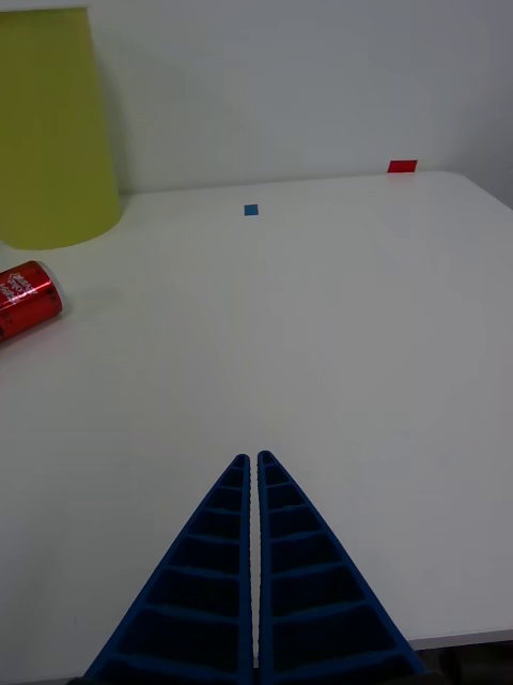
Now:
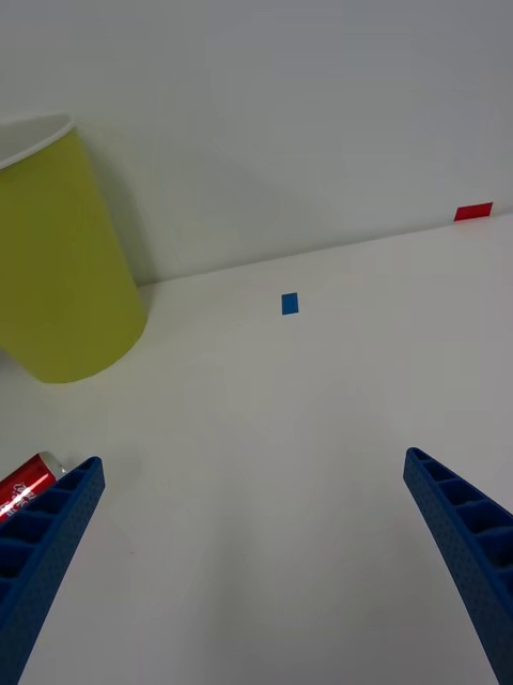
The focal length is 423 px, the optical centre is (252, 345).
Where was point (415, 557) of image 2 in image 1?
[345, 337]
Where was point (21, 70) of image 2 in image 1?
out of view
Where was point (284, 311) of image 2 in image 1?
[246, 214]
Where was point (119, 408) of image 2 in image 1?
[98, 264]
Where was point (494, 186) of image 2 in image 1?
[418, 146]
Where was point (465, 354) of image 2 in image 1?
[389, 241]
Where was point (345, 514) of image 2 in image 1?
[293, 317]
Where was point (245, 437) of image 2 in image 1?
[212, 280]
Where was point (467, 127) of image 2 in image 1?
[401, 90]
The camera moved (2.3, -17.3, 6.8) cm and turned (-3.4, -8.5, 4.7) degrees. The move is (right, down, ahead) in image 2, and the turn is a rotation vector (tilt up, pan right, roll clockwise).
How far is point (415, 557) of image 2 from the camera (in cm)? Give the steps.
Match in image 1: (345, 337)
Lens distortion: small
Corrected for the turn = (345, 337) rotated by (3.4, 8.5, -4.7) degrees = (412, 300)
Shift in y = 300 - 557 = -257 px
Pixels from centre = 300 - 345 = -45 px
Depth = (focal length · move down - pixels from centre · move ahead) / shift = (423 · (-17.3) - (-45) · 6.8) / (-257) = (-7317.9 - (-306)) / (-257) = -7011.9 / (-257) = 27.3 cm
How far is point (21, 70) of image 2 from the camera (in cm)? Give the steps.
Match in image 1: out of view, so can't triangulate
Depth ≈ 41.5 cm
